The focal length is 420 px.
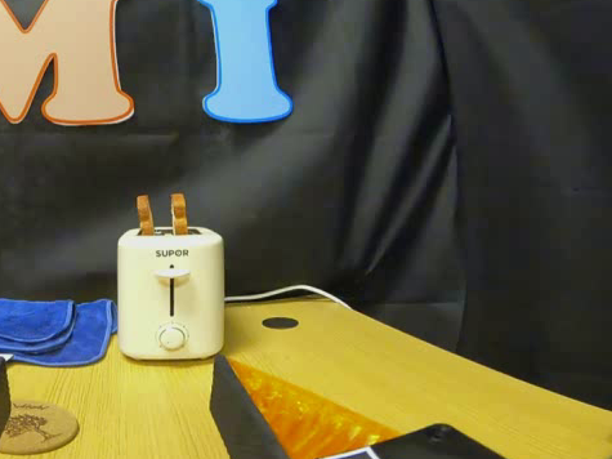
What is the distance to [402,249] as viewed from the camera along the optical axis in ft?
3.00

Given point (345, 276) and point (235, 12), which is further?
point (345, 276)

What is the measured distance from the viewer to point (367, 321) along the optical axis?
0.67 metres

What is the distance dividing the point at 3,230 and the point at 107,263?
202 millimetres

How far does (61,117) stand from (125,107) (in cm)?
11.3

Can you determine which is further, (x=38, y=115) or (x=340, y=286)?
(x=340, y=286)

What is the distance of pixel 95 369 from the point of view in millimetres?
417

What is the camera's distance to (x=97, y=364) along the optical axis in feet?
1.43

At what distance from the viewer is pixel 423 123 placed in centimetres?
87.0

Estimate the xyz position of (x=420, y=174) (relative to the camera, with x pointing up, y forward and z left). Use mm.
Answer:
(123, 895, -263)

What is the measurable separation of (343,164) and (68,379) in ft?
2.06

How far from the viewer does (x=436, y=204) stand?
3.021 feet

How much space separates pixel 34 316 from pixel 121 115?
401 mm

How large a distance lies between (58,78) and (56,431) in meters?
0.60

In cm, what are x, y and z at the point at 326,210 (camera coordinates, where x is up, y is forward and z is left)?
(3.9, 80.7, -4.1)

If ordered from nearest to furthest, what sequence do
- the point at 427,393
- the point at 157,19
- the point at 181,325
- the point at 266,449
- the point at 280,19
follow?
1. the point at 266,449
2. the point at 427,393
3. the point at 181,325
4. the point at 157,19
5. the point at 280,19

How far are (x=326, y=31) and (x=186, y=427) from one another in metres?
0.80

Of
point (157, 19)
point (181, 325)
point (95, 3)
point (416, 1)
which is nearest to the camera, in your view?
point (181, 325)

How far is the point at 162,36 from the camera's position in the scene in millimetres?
625

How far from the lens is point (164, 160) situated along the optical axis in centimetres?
67.8

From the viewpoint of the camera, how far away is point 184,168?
702mm

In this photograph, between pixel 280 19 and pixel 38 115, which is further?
pixel 280 19

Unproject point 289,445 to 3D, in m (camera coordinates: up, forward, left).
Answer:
(-0.070, 0.107, -0.003)
